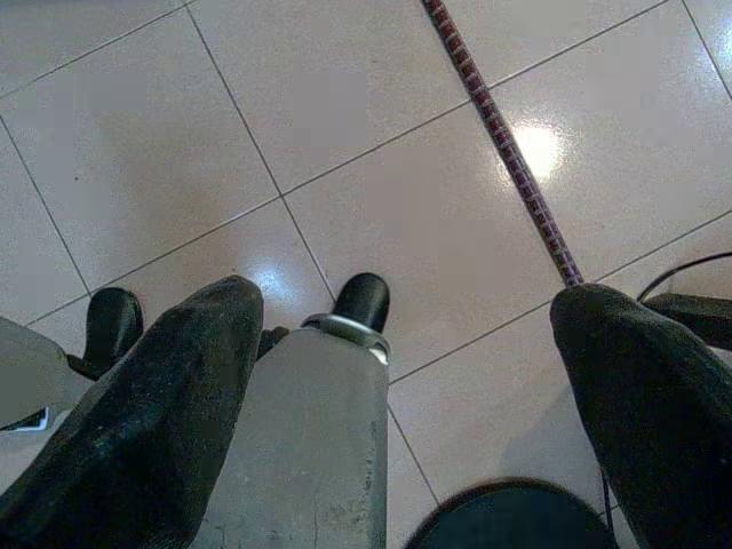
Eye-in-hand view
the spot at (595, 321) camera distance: 8.4 cm
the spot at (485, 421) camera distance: 64.8 cm
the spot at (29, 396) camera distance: 37.3 cm
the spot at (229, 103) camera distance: 63.8 cm
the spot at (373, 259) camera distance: 64.1 cm
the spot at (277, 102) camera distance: 63.6 cm
